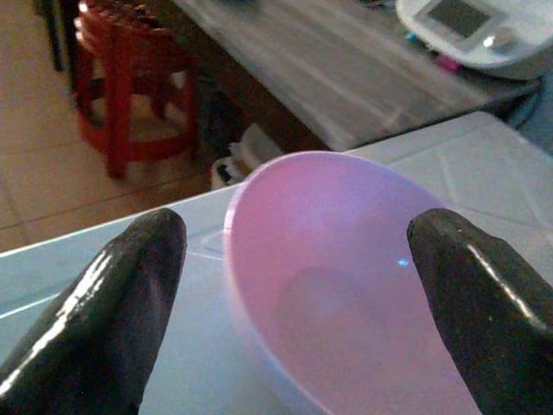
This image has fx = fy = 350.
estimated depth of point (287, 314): 7.0 inches.
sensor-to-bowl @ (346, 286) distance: 8.0 inches.
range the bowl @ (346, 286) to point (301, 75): 10.5 inches.
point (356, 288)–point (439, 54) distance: 22.2 inches.
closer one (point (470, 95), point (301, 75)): Point (301, 75).
